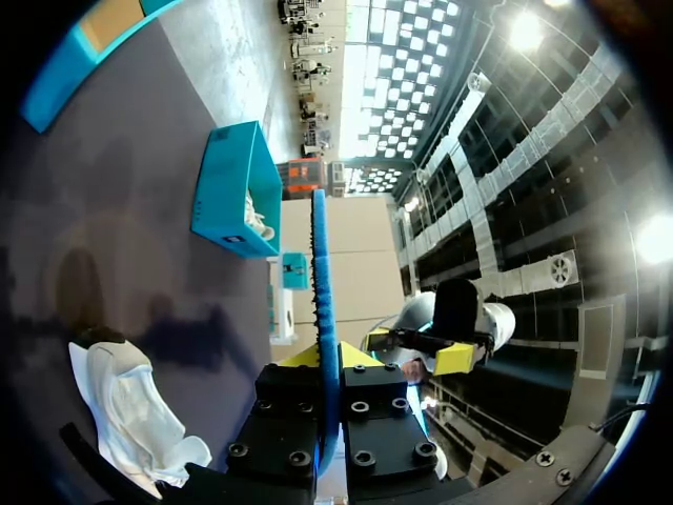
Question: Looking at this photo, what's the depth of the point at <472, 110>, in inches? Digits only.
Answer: 168.4

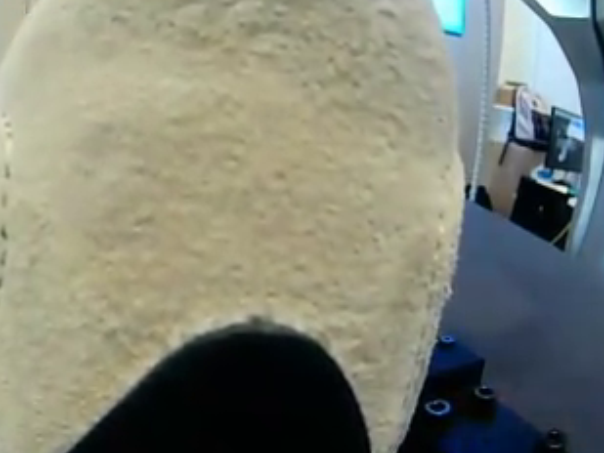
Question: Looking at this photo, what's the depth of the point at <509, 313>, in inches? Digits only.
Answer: 8.8

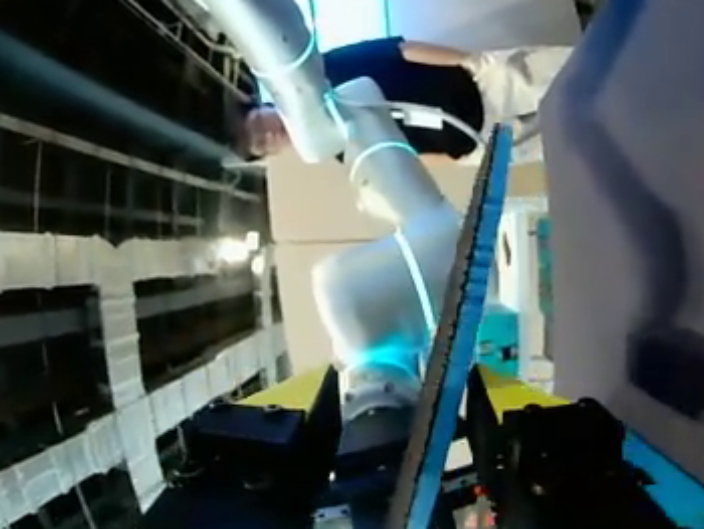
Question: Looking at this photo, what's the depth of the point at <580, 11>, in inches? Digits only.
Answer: 74.2

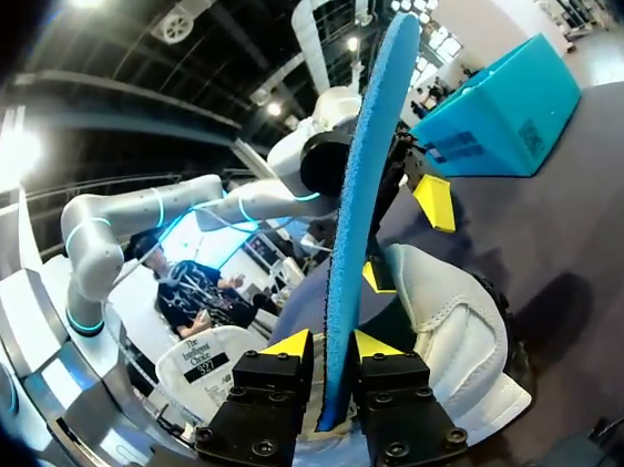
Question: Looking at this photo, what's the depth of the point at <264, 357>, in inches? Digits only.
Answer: 3.3

